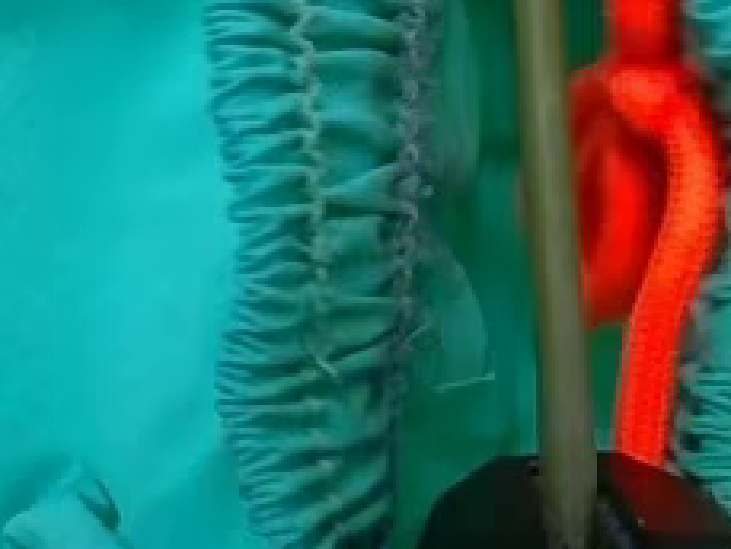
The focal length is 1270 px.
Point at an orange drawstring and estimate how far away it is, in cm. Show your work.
Pixel: (646, 135)
Edges: (572, 125), (709, 114)
Apparent size = √((709 - 572)² + (125 - 114)²) = 137 px
Physical size ≈ 1.0 cm
Depth = focal length · physical size / apparent size = 1270 · 1.0 / 137 = 9.3 cm
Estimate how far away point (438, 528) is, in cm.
7.9
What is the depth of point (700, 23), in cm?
9.1
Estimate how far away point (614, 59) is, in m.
0.095
